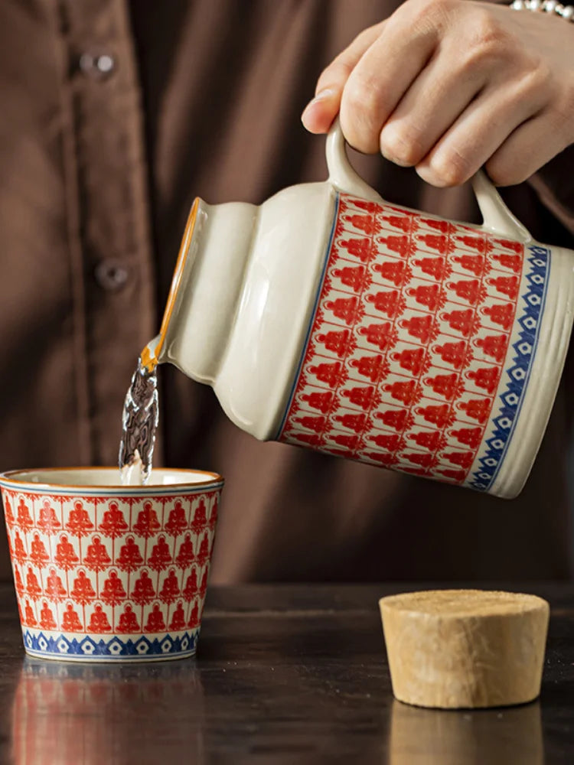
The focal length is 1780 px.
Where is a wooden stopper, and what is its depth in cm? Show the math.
Location: (464, 646)
Edges: (386, 645), (543, 649)
Apparent span = √((543 − 386)² + (649 − 645)²) = 157 px
True span ≈ 5.8 cm
Distance = focal length × true span / apparent span = 1780 × 5.8 / 157 = 65.8 cm
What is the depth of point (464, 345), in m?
0.713
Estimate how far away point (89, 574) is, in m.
0.734
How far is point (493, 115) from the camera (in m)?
0.740
